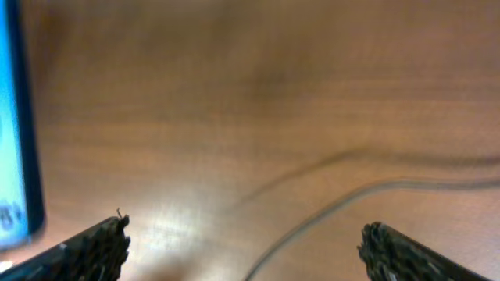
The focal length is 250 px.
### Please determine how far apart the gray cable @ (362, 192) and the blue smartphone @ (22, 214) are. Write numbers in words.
two hundred sixty-one millimetres

